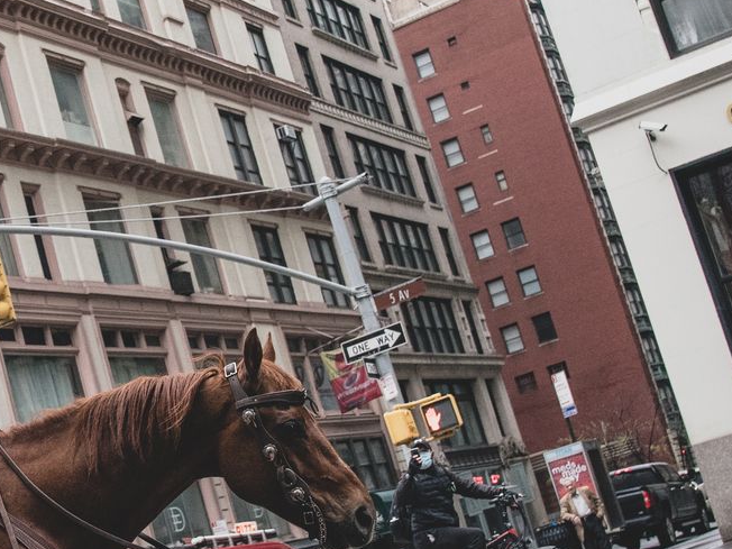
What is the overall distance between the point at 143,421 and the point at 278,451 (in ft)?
1.88

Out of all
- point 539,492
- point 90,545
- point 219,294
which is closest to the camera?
point 90,545

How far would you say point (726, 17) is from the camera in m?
25.5

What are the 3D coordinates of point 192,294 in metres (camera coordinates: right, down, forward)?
(-5.99, 0.68, 47.83)

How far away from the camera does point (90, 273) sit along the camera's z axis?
42.9 meters

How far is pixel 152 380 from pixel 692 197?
67.7 ft

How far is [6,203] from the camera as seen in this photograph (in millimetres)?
41256

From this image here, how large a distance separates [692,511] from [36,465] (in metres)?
39.0

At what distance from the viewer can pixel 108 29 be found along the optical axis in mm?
48538

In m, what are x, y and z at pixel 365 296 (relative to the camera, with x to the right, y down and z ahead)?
(-0.06, 0.43, 26.66)

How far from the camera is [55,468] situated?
5567 mm

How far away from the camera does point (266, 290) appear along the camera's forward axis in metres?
52.3

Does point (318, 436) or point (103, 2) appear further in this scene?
point (103, 2)

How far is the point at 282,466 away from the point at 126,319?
38756 mm

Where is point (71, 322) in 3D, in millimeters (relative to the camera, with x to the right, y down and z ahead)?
(-8894, 1430, 41300)

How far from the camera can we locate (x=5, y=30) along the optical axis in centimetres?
4418

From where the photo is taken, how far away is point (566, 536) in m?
22.7

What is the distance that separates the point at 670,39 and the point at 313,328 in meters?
30.5

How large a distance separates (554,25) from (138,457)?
2229cm

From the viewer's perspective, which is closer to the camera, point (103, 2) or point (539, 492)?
point (103, 2)

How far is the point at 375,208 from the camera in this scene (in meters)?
64.0

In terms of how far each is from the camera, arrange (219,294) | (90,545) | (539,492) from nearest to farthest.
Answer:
(90,545)
(219,294)
(539,492)
